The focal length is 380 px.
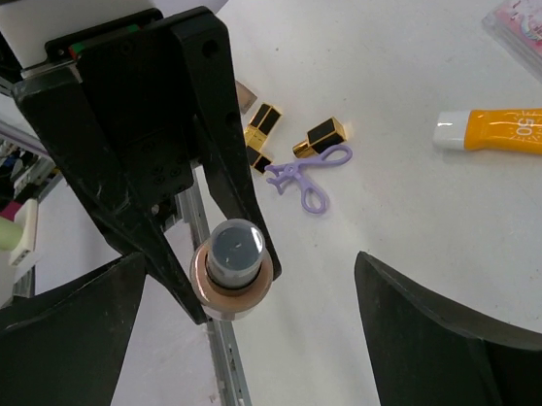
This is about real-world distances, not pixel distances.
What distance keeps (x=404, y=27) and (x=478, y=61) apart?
109 mm

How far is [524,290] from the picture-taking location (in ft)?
0.904

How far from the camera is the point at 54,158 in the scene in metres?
0.147

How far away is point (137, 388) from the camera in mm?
495

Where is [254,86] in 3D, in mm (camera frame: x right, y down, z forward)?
(-26, -178, 592)

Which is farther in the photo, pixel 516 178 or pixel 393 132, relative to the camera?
pixel 393 132

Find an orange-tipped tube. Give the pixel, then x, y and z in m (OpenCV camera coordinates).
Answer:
[514,132], at (0.193, -0.056, 0.304)

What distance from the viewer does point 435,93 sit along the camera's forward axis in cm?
38.6

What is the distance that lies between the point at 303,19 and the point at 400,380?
0.574 m

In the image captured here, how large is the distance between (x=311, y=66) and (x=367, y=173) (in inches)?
8.01

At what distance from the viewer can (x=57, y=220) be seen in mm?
898

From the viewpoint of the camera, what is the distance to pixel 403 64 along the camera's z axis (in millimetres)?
426

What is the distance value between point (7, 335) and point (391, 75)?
0.438m

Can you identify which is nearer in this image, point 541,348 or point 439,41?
point 541,348

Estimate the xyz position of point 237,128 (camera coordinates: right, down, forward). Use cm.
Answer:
(-1.6, -3.5, 18.0)

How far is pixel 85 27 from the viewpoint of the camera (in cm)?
15.0

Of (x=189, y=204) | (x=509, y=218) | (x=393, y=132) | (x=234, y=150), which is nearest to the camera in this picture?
(x=234, y=150)

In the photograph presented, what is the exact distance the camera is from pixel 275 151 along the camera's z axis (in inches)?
19.83
